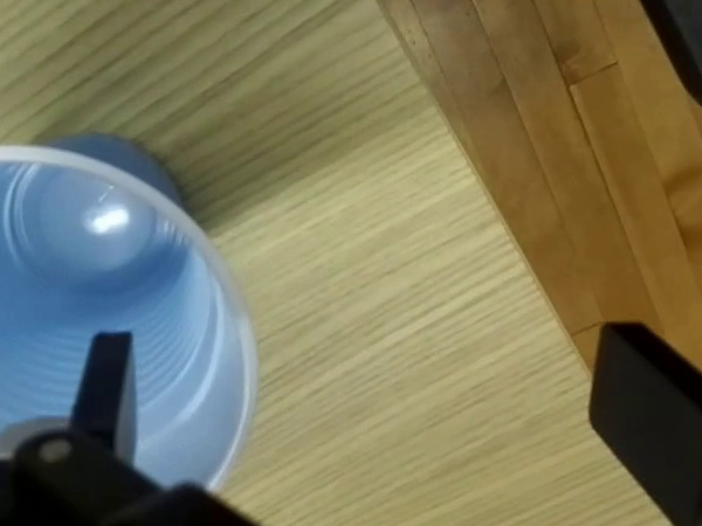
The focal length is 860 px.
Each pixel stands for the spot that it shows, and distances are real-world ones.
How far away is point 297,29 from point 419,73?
0.136 feet

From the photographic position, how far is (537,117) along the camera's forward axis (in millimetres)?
1086

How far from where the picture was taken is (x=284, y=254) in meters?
0.291

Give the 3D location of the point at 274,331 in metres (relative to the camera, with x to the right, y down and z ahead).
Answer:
(-0.027, 0.024, 0.299)

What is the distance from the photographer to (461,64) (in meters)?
1.055

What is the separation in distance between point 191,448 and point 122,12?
0.143 metres

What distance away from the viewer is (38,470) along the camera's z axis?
0.106 metres

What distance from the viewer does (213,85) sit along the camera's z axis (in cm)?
27.1

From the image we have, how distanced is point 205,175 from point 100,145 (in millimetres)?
37

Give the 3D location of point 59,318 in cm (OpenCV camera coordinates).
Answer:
(-8.9, 1.7, 25.3)

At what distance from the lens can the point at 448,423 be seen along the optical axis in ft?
1.044

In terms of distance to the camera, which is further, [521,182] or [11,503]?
[521,182]

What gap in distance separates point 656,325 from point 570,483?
2.972ft

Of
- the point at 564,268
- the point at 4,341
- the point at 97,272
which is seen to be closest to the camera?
the point at 4,341

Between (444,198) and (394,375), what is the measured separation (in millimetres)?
65

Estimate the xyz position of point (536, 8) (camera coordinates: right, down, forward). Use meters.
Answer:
(0.209, -0.294, 1.049)

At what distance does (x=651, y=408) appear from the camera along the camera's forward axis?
5.96 inches

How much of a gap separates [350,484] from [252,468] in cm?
3.7

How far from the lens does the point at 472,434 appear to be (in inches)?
12.63

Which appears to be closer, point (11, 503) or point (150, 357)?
point (11, 503)

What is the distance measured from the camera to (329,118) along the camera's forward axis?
0.280 metres

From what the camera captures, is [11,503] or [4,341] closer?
[11,503]

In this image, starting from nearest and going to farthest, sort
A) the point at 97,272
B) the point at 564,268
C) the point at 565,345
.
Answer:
the point at 97,272 < the point at 565,345 < the point at 564,268
